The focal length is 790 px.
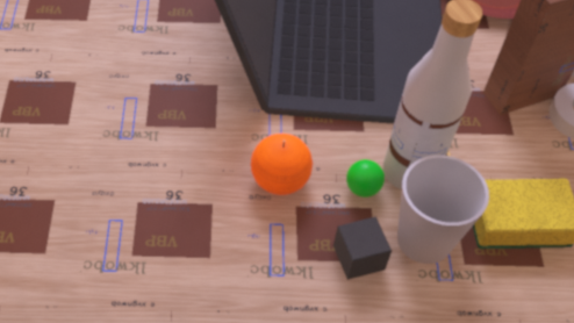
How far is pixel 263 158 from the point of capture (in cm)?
80.3

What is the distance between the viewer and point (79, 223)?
2.634ft

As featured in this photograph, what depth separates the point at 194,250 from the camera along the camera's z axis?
794 mm

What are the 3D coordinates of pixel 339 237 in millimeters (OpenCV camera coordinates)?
(51, 74, 778)

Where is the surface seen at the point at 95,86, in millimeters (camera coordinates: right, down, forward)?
(-223, -88, 913)

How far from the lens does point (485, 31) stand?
100.5 cm

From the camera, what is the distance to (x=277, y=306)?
0.765 meters

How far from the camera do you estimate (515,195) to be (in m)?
0.818

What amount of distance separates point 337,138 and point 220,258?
0.657 ft

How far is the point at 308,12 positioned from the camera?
38.93 inches

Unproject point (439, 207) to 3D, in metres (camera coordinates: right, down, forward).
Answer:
(0.154, 0.047, 0.816)

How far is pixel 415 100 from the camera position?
752 mm

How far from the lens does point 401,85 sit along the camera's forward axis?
92.8 centimetres
